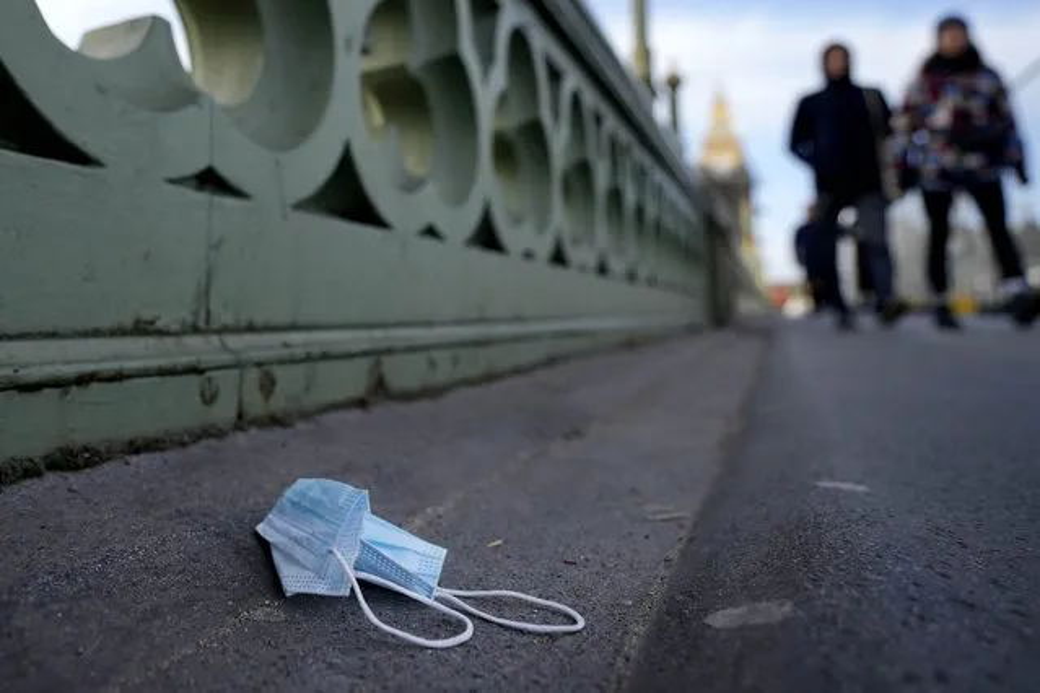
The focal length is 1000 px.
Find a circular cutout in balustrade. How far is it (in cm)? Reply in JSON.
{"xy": [523, 142], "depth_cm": 240.7}
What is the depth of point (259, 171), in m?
1.563
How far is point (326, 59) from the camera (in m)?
1.673
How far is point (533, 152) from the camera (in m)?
2.430
